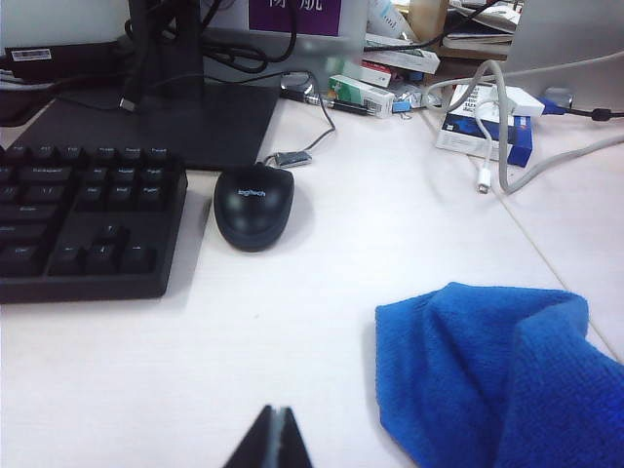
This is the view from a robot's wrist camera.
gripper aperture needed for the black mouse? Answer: 5.7 cm
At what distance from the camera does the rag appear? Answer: 22.2 cm
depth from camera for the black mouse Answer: 32.3 cm
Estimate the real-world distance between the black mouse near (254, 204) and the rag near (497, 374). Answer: 19.3 cm
